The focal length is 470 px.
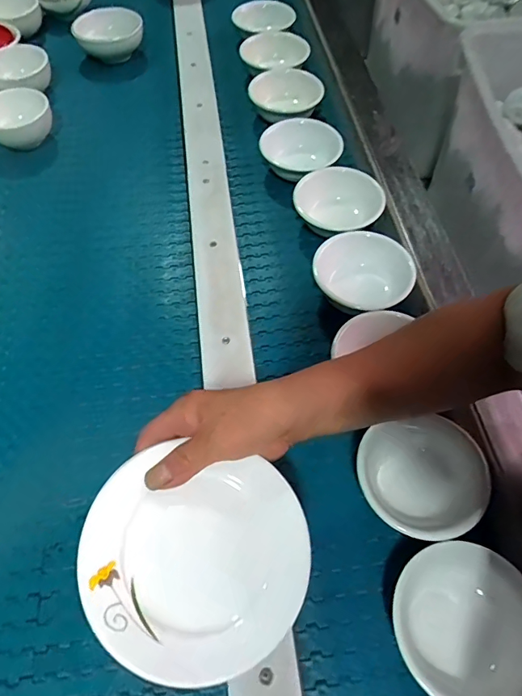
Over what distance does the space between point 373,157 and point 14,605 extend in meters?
0.64

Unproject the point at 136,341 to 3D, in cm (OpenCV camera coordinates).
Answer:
(-14.3, -0.8, 53.4)

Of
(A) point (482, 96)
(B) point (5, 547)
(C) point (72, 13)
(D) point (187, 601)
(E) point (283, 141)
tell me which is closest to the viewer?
(D) point (187, 601)

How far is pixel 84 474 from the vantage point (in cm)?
45.2

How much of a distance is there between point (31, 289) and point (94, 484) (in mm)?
266

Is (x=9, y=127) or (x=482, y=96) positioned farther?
(x=482, y=96)

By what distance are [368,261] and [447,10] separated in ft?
7.67

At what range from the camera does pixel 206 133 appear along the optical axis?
714 millimetres

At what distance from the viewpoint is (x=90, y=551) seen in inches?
11.66

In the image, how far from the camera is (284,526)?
33.0 centimetres

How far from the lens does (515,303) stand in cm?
34.9

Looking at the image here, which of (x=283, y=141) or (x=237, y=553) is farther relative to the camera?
(x=283, y=141)

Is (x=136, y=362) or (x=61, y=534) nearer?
(x=61, y=534)

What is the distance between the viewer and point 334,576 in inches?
15.95

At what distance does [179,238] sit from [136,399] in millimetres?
231

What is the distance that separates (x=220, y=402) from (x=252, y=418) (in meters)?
0.03

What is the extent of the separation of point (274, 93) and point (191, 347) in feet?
1.52

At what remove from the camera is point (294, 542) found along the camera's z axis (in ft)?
1.07

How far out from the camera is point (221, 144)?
27.43 inches

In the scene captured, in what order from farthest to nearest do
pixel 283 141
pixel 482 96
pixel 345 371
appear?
1. pixel 482 96
2. pixel 283 141
3. pixel 345 371

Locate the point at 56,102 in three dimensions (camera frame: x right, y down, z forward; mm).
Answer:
(-331, -399, 756)

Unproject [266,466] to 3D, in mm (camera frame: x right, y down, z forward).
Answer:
(4, 88, 346)

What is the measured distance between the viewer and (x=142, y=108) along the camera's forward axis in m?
0.75
